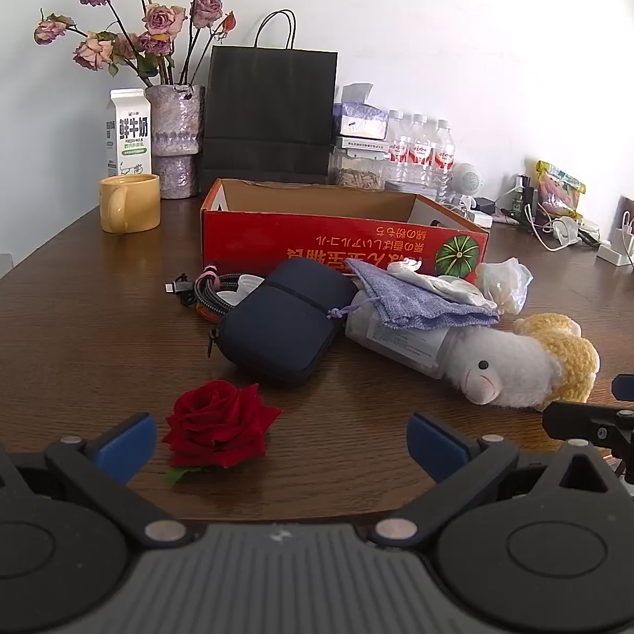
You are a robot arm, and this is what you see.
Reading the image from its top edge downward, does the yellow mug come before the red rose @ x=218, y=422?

yes

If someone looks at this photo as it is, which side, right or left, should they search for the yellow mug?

left

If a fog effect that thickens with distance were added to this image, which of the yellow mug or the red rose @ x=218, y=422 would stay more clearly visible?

the red rose

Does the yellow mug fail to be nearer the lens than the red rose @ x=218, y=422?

yes

